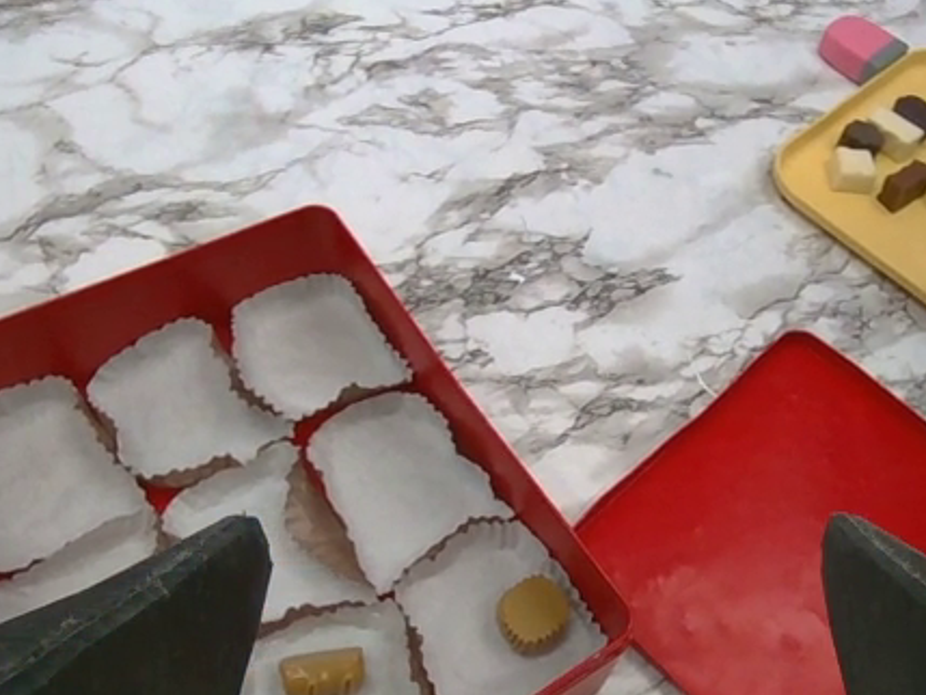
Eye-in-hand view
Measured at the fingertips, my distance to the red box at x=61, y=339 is 33.8 centimetres.
